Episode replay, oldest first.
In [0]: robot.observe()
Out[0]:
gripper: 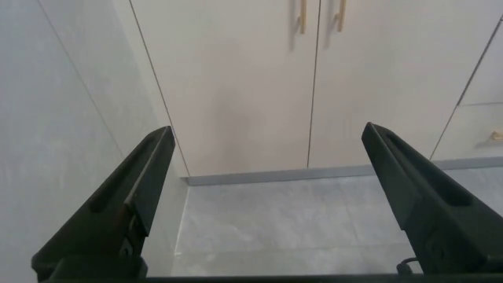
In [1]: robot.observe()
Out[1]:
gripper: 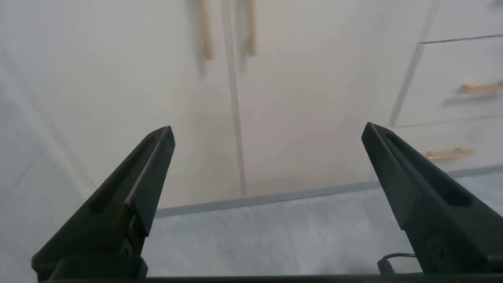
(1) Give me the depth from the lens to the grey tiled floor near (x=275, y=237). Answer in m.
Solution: Relative to the camera, the grey tiled floor near (x=275, y=237) sits at a depth of 0.807 meters.
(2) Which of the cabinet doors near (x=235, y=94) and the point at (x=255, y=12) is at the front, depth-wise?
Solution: Of the point at (x=255, y=12) and the cabinet doors near (x=235, y=94), the one nearer the lens is the point at (x=255, y=12).
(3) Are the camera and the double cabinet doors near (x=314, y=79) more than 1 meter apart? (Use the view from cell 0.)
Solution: no
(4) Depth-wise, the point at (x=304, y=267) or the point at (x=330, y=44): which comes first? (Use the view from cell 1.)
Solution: Weighing the point at (x=304, y=267) against the point at (x=330, y=44) for camera distance, the nearer is the point at (x=330, y=44).
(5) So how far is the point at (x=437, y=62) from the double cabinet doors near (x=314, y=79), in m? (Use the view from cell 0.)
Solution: The distance of the point at (x=437, y=62) from the double cabinet doors near (x=314, y=79) is about 0.309 meters.
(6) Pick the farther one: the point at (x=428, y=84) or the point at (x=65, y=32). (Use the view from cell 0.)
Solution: Measured from the camera, the farther of the point at (x=428, y=84) and the point at (x=65, y=32) is the point at (x=428, y=84).
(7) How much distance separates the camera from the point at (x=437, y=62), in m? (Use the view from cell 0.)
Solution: The point at (x=437, y=62) is at a depth of 0.641 meters.
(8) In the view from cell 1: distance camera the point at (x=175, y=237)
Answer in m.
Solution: The camera is separated from the point at (x=175, y=237) by 0.812 meters.
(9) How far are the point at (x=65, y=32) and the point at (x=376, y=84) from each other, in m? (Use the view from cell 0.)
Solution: Taking depth into account, the point at (x=65, y=32) and the point at (x=376, y=84) are 0.673 meters apart.
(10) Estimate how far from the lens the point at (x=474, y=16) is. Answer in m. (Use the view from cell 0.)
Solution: Along the camera's viewing axis, the point at (x=474, y=16) is 0.576 meters out.
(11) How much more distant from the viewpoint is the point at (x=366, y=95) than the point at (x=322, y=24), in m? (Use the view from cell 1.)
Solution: Along the optical axis, the point at (x=366, y=95) lies beyond the point at (x=322, y=24) by 0.122 meters.
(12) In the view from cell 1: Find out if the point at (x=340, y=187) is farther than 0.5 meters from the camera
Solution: yes
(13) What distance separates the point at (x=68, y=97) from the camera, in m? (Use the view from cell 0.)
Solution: The point at (x=68, y=97) lies at roughly 0.404 meters from the camera.
